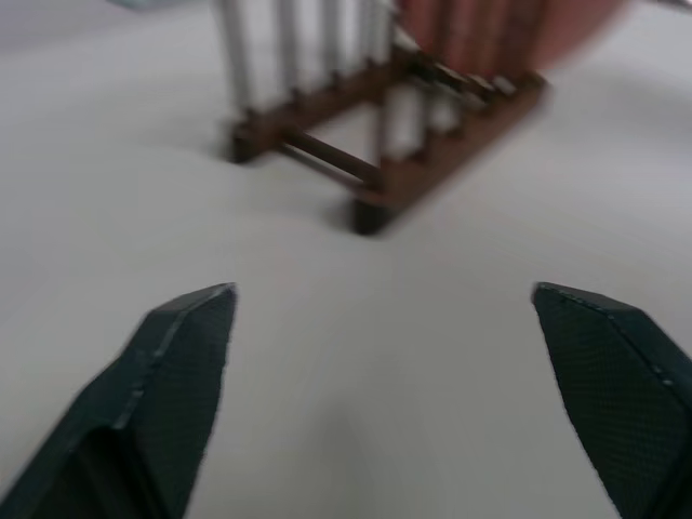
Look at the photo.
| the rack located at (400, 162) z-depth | 0.21 m |
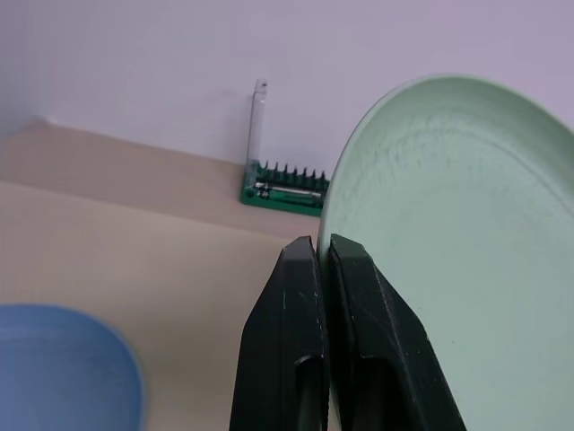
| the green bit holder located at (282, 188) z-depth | 0.53 m |
